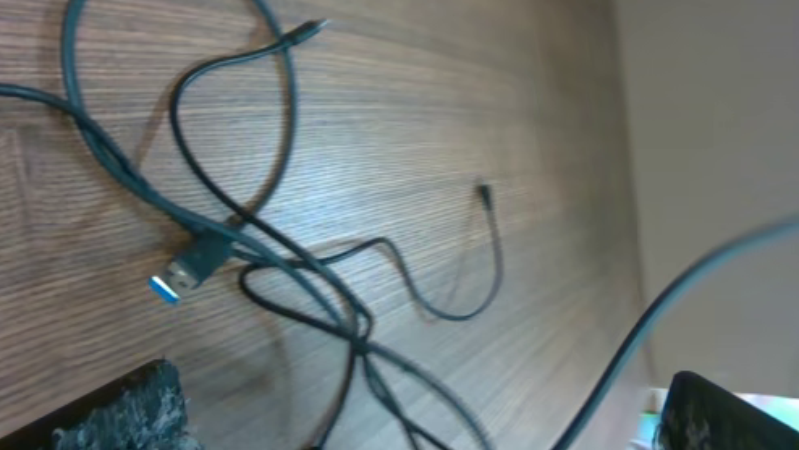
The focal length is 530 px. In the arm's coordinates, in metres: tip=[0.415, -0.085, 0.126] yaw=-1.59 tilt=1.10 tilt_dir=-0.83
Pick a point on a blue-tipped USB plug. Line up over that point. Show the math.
Blue-tipped USB plug: at (180, 272)
Where the gripper would land: (79, 351)
Gap right in the image ~ 0.026 m
Gap up in the image ~ 0.028 m
Image right, in the arm's axes = (cos(yaw), sin(yaw)) = (cos(-1.59), sin(-1.59)) = (-0.019, -1.000)
Image up, in the arm's axes = (-sin(yaw), cos(yaw)) = (1.000, -0.019)
Move = gap right * image right + gap up * image up = 0.026 * (-0.019, -1.000) + 0.028 * (1.000, -0.019) = (0.028, -0.027) m
New position = tip + move = (0.415, -0.085) + (0.028, -0.027) = (0.443, -0.112) m
Distance to move = sqrt(0.028**2 + (-0.027)**2) = 0.039 m
Lined up already (within 0.02 m)? 0.039 >= 0.02, so no
